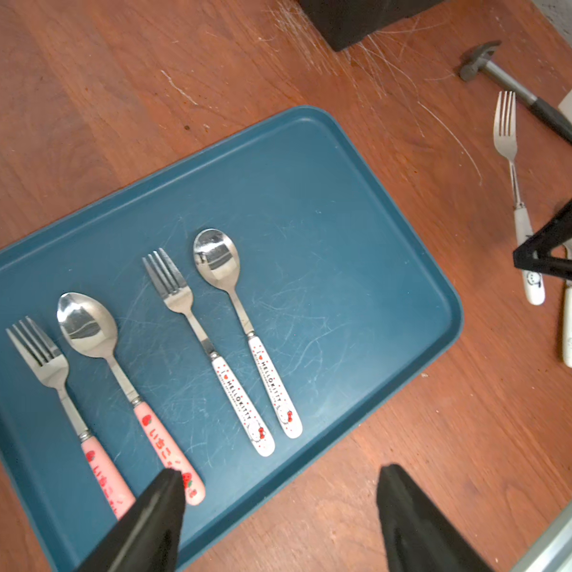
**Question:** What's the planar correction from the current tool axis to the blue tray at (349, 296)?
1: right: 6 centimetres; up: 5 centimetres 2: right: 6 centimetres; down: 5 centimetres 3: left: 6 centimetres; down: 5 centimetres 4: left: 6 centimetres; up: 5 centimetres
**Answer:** 2

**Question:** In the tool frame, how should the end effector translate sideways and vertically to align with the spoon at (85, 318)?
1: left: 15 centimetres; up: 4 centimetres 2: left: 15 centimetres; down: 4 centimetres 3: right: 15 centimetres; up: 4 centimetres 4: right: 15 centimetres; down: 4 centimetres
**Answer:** 2

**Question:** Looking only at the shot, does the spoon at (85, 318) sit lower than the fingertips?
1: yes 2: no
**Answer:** 2

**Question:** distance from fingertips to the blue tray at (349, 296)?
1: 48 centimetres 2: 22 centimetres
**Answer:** 2

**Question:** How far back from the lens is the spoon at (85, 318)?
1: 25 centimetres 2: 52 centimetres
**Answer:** 1

